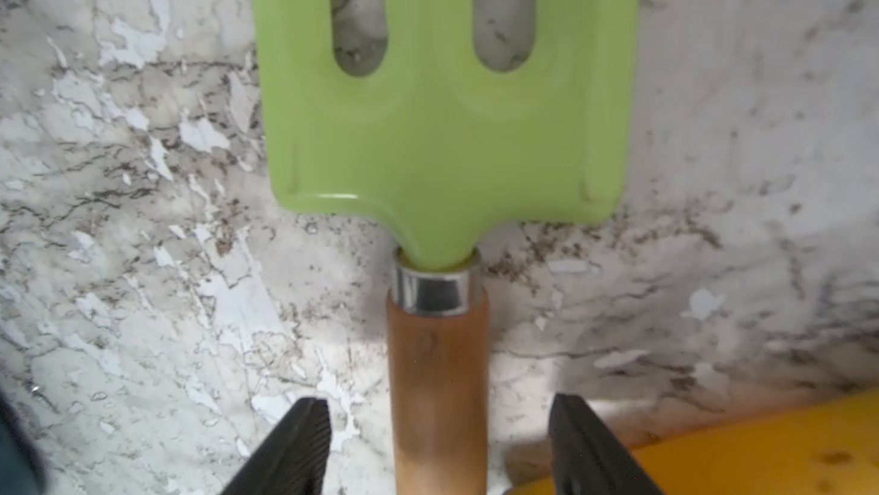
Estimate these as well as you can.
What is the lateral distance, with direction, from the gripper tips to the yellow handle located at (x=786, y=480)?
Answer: Something like 6.6 cm right.
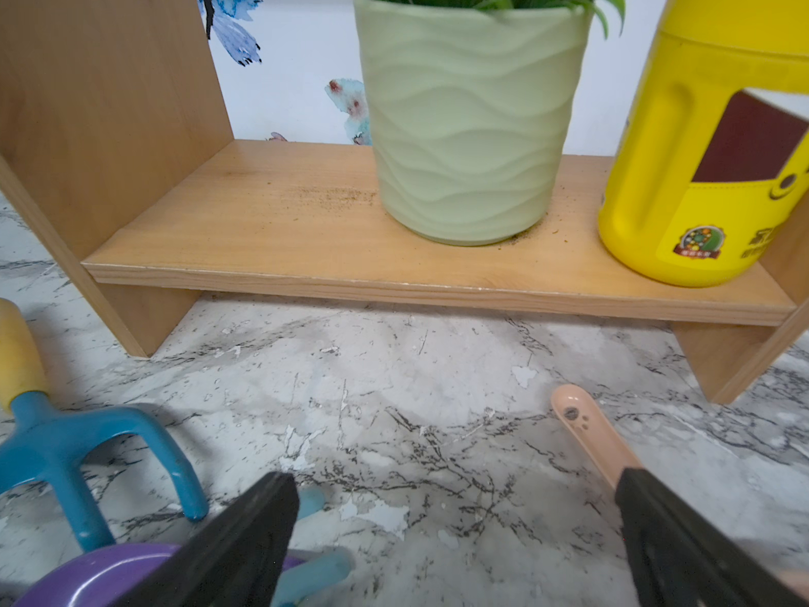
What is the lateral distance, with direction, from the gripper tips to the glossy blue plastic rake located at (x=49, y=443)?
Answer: Something like 17.8 cm left.
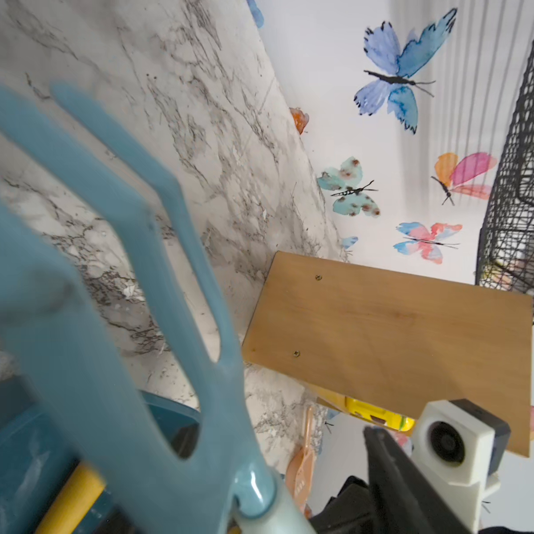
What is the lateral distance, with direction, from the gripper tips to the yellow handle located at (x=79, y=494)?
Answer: Something like 12.1 cm left.
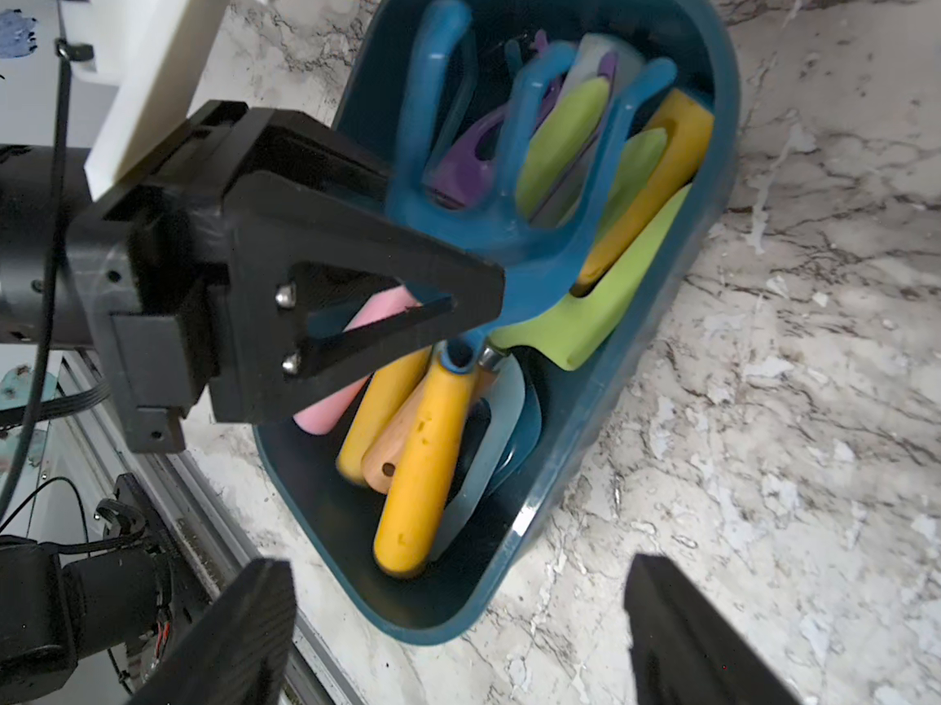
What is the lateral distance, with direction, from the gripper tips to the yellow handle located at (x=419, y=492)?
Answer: Something like 1.5 cm left.
